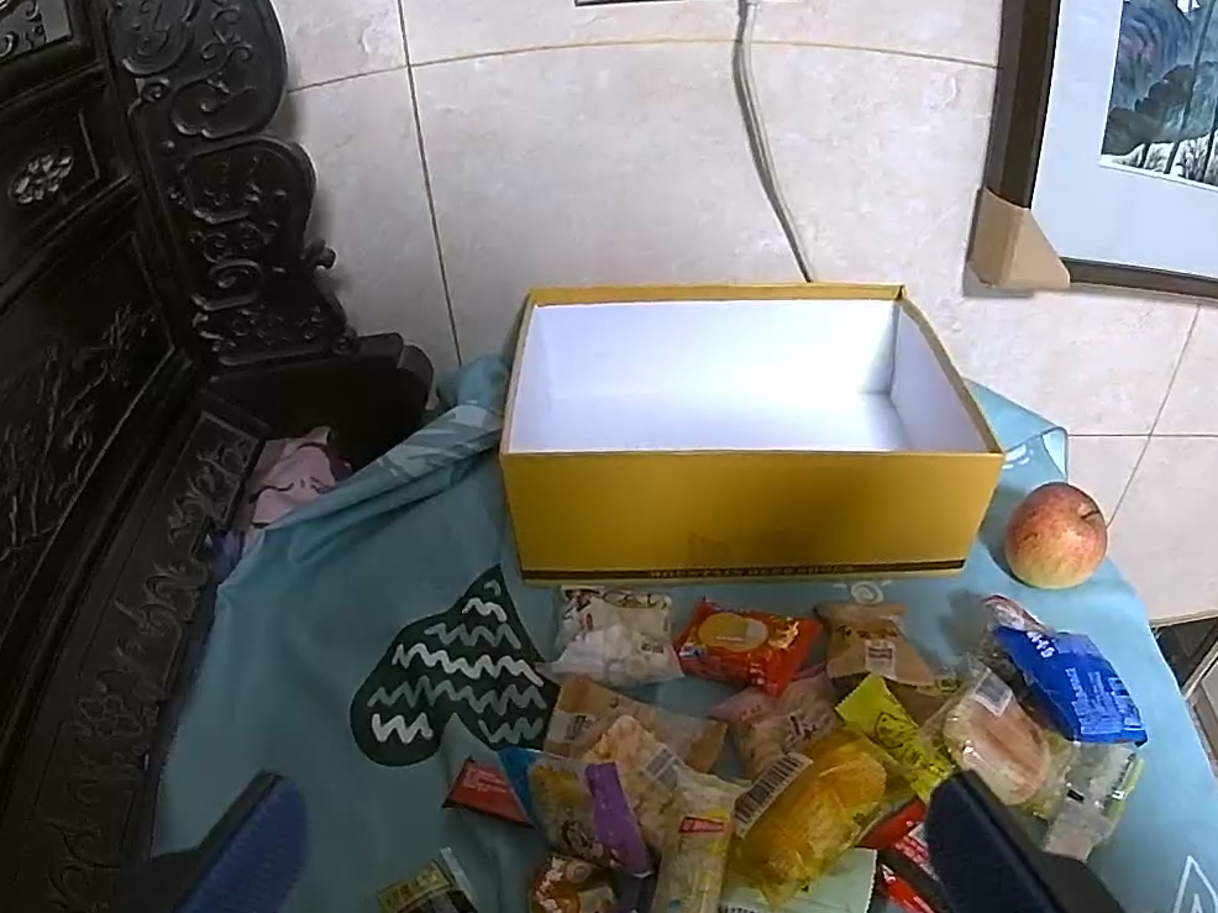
[request] After mirroring the image left-to-right, would the apple sit to the left or right of the red snack packet @ [726, 646]?
[reply] Left.
[request] In 'from the camera, the apple is on the ___ of the red snack packet @ [726, 646]', which option is correct, left or right?
[reply] Right.
